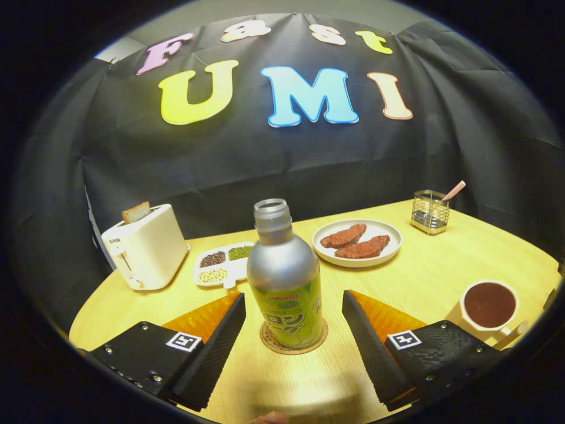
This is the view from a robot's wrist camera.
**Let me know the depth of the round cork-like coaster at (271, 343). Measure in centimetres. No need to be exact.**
19 cm.

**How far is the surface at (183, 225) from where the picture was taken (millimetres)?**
631 mm.

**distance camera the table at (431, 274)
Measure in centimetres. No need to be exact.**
25 cm.

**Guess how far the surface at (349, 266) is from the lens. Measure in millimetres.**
322 mm.

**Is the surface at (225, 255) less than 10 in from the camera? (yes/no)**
No.

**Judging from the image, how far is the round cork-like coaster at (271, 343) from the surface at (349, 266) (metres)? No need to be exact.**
0.21 m.

